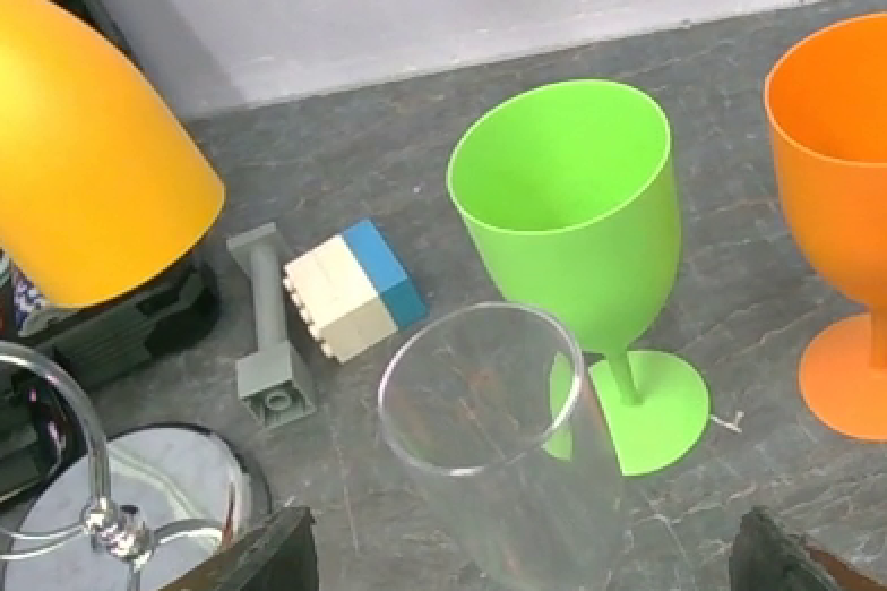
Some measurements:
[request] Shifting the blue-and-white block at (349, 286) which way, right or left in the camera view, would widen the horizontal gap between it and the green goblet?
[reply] left
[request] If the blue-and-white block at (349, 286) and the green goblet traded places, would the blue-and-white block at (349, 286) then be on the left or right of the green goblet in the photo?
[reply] right
